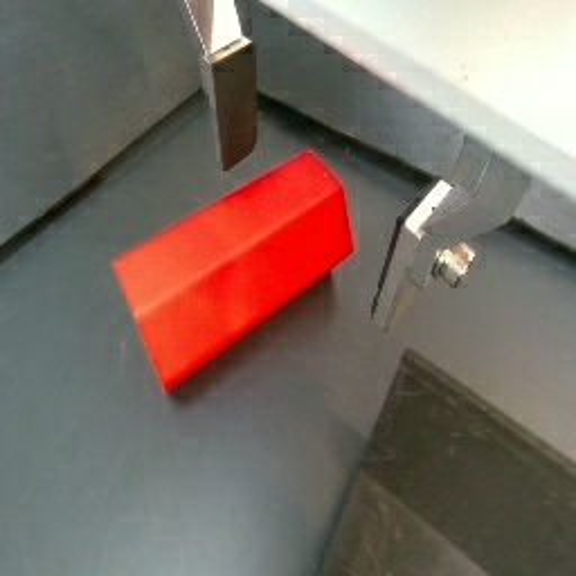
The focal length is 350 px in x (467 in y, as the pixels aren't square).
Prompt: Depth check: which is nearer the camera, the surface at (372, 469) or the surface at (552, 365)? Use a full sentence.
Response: Out of the surface at (372, 469) and the surface at (552, 365), closest to the camera is the surface at (372, 469).

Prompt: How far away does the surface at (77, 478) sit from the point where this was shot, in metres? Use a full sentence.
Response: The estimated depth of the surface at (77, 478) from the camera is 0.144 m.

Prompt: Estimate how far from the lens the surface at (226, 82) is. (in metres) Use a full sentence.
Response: Seen from the camera, the surface at (226, 82) lies at a depth of 0.148 m.

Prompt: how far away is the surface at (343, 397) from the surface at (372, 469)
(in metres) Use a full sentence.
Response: Measured in 3D, the distance from the surface at (372, 469) to the surface at (343, 397) is 0.030 m.

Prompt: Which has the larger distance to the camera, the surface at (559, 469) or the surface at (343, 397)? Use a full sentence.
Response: Comparing how far the surface at (559, 469) and the surface at (343, 397) are from the camera, the farther is the surface at (343, 397).

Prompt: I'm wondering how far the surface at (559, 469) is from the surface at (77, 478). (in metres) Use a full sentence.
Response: The surface at (77, 478) and the surface at (559, 469) are 0.176 m apart.

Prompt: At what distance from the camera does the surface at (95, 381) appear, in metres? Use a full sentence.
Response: The distance between the lens and the surface at (95, 381) is 0.164 m.

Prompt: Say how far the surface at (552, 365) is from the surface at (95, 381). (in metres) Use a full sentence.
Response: Between the surface at (552, 365) and the surface at (95, 381), the distance is 0.220 m.

